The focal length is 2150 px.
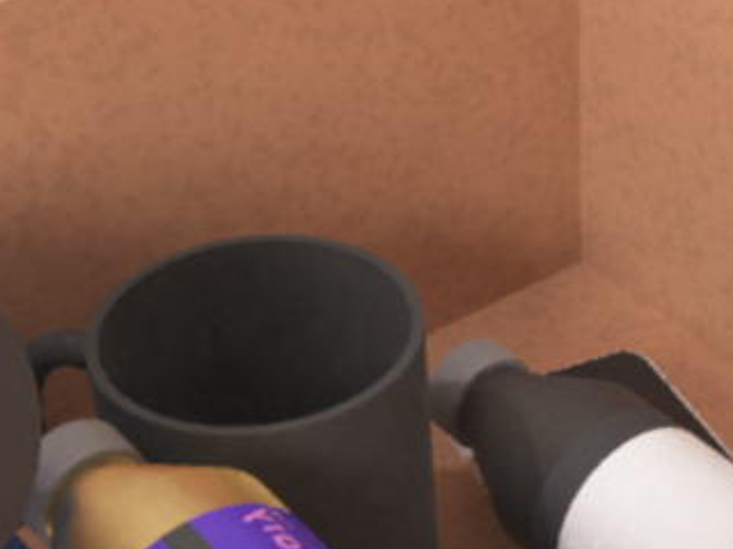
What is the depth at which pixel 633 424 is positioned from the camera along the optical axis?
1.865 ft

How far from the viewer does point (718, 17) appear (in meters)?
0.627

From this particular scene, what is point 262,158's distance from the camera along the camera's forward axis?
2.086 feet

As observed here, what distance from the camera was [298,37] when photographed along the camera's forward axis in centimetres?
62.3

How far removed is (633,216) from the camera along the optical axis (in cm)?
70.3

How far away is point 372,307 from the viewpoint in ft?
1.862

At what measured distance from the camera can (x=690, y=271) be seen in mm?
688

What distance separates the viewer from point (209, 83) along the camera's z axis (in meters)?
0.612
